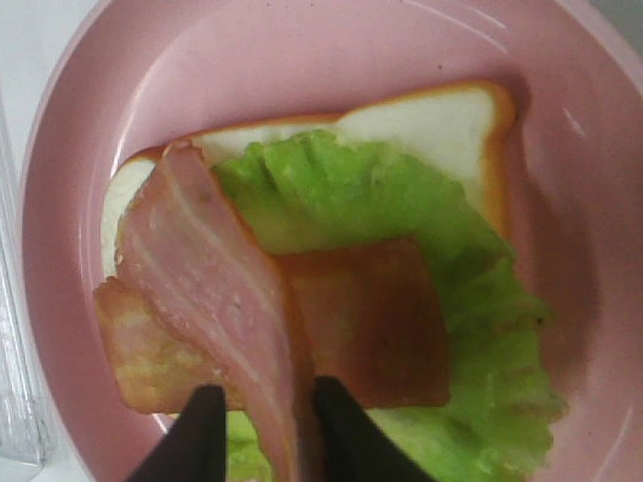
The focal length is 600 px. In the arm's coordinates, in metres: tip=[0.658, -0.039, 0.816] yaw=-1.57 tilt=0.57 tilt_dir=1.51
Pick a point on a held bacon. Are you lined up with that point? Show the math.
Held bacon: at (220, 292)
Spot straight below the gripper: (335, 352)
Gap right in the picture ≈ -0.015 m
Gap up in the picture ≈ 0.023 m
Picture right, in the arm's axes = (cos(yaw), sin(yaw)) = (cos(-1.57), sin(-1.57)) = (0.001, -1.000)
Picture up, in the arm's axes = (-sin(yaw), cos(yaw)) = (1.000, 0.001)
Move = gap right · picture right + gap up · picture up = -0.015 · (0.001, -1.000) + 0.023 · (1.000, 0.001) = (0.023, 0.015) m
Target = tip + move = (0.658, -0.039) + (0.023, 0.015) = (0.681, -0.024) m
Length of the move = √(0.023² + 0.015²) = 0.027 m
Lined up (within 0.02 m)? 0.027 ≥ 0.02, so no
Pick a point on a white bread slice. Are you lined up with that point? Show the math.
White bread slice: at (419, 121)
Spot straight below the gripper: (335, 352)
Gap right in the picture ≈ 0.010 m
Gap up in the picture ≈ 0.056 m
Picture right, in the arm's axes = (cos(yaw), sin(yaw)) = (cos(-1.57), sin(-1.57)) = (0.001, -1.000)
Picture up, in the arm's axes = (-sin(yaw), cos(yaw)) = (1.000, 0.001)
Move = gap right · picture right + gap up · picture up = 0.010 · (0.001, -1.000) + 0.056 · (1.000, 0.001) = (0.056, -0.010) m
Target = tip + move = (0.658, -0.039) + (0.056, -0.010) = (0.714, -0.049) m
Length of the move = √(0.056² + (-0.010)²) = 0.057 m
Lined up (within 0.02 m)? 0.057 ≥ 0.02, so no
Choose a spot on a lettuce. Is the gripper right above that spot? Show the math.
Lettuce: at (377, 206)
Spot straight below the gripper: (335, 352)
Gap right in the picture ≈ 0.004 m
Gap up in the picture ≈ 0.036 m
Picture right, in the arm's axes = (cos(yaw), sin(yaw)) = (cos(-1.57), sin(-1.57)) = (0.001, -1.000)
Picture up, in the arm's axes = (-sin(yaw), cos(yaw)) = (1.000, 0.001)
Move = gap right · picture right + gap up · picture up = 0.004 · (0.001, -1.000) + 0.036 · (1.000, 0.001) = (0.036, -0.004) m
Target = tip + move = (0.658, -0.039) + (0.036, -0.004) = (0.694, -0.043) m
Length of the move = √(0.036² + (-0.004)²) = 0.036 m
Lined up (within 0.02 m)? 0.036 ≥ 0.02, so no
